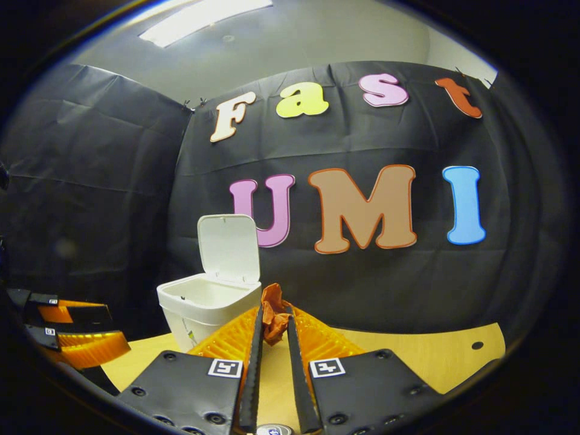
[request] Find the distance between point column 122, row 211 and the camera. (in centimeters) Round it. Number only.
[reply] 69
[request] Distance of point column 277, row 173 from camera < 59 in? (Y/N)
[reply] Y.
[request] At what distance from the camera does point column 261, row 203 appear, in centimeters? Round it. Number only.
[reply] 74
